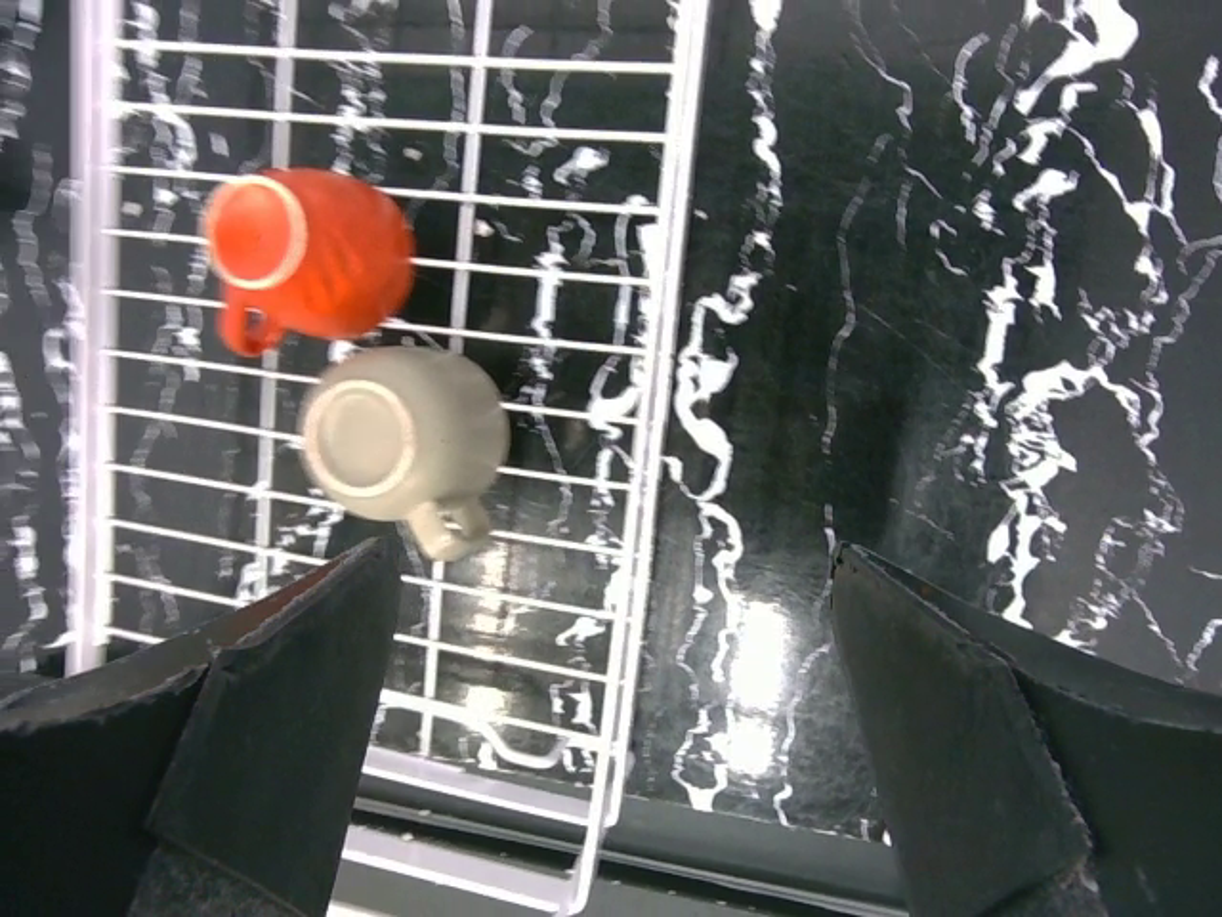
Question: In this image, is the orange mug seen at <312, 249> narrower than 10 cm? True or false?
Answer: true

